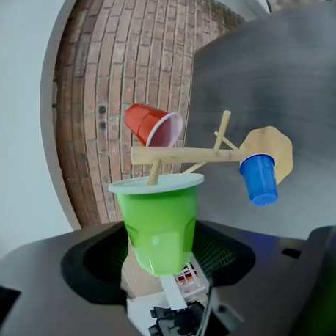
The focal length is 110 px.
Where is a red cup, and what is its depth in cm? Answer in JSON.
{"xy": [151, 125], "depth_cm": 13.0}
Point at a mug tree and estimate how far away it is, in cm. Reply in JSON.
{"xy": [183, 154], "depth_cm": 14.2}
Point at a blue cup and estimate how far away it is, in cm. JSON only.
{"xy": [259, 178], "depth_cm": 14.9}
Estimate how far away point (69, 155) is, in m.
0.477
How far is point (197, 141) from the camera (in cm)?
52.9
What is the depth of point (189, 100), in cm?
55.0
